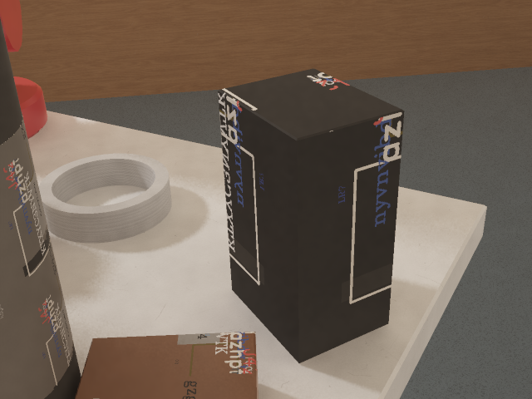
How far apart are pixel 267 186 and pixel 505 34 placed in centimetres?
336.4

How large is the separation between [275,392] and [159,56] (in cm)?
300.9

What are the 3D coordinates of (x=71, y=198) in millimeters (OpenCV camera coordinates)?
(-153, -1, 526)

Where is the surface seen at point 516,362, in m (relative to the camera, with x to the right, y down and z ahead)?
(0.598, 0.390, 1.601)

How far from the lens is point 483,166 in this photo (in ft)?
8.20

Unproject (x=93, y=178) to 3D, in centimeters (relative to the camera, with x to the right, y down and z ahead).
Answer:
(-13.8, -1.7, 53.5)

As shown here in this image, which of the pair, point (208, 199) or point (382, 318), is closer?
point (382, 318)

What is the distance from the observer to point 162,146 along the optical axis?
1.990ft

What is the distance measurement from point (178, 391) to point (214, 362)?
0.077 feet

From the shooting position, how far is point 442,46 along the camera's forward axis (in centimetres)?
335.3

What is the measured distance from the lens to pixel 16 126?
0.25 meters

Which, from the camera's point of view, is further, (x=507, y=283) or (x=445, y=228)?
(x=507, y=283)

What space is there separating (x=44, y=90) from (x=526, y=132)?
219.3 centimetres

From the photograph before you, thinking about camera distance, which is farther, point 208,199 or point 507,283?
point 507,283

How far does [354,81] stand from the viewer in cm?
335.2

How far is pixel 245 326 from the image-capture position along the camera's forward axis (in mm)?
386

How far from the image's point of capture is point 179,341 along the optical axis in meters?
0.33

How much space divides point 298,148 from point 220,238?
18.6 centimetres

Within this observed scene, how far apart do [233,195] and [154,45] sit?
115.62 inches

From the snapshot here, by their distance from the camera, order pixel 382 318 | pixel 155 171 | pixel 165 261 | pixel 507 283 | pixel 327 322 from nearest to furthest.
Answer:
pixel 327 322
pixel 382 318
pixel 165 261
pixel 155 171
pixel 507 283

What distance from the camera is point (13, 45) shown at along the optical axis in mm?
598

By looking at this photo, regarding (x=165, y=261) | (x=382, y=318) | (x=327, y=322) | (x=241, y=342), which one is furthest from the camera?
(x=165, y=261)

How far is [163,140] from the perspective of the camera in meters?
0.62
